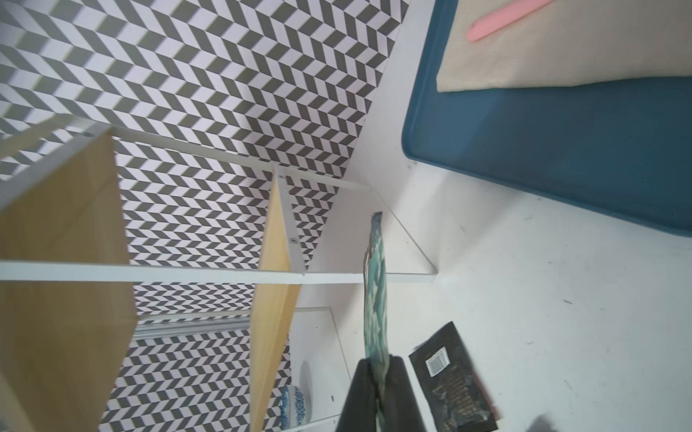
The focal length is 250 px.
less depth (the spot at (292, 183) vs the spot at (589, 405)): The spot at (589, 405).
farther from camera (the spot at (646, 341) vs the spot at (314, 344)): The spot at (314, 344).
farther item, the spot at (538, 263) vs the spot at (90, 180): The spot at (90, 180).
the spot at (545, 378) observed depth: 16.3 cm.
estimated 3D distance, the spot at (646, 341) to the spot at (292, 183): 56.8 cm.
